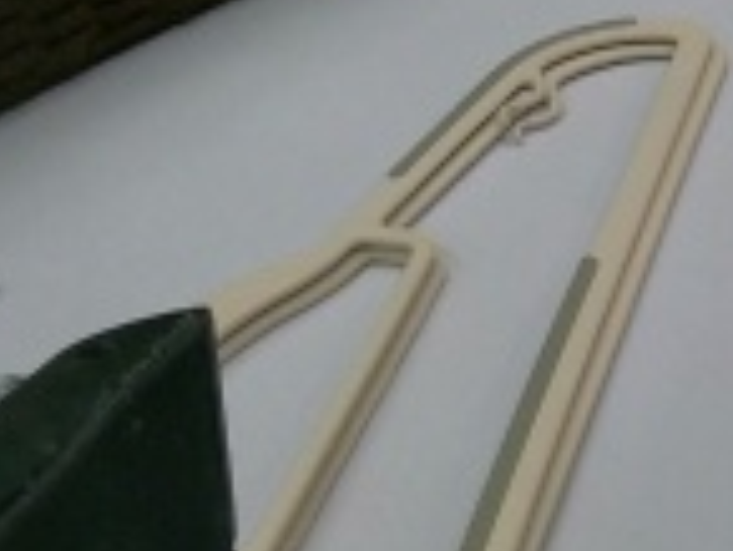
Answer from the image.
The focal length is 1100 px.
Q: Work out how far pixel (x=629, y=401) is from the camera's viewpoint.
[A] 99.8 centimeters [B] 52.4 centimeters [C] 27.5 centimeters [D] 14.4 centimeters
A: C
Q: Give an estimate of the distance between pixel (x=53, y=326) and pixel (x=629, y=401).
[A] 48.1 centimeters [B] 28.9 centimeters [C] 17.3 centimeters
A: C
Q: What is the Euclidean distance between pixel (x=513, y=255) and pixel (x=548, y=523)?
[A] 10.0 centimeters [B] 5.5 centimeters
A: A
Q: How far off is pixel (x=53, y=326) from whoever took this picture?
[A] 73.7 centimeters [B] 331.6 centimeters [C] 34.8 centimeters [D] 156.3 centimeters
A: C
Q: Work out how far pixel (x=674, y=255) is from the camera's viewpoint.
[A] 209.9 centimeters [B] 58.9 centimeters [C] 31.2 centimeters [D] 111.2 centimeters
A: C
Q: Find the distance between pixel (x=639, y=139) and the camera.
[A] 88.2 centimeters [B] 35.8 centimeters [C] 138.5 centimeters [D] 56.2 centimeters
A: B
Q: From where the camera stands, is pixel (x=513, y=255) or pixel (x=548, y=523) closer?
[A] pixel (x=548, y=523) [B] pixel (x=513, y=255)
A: A
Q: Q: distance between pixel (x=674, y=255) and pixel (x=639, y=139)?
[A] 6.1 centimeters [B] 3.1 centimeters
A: A
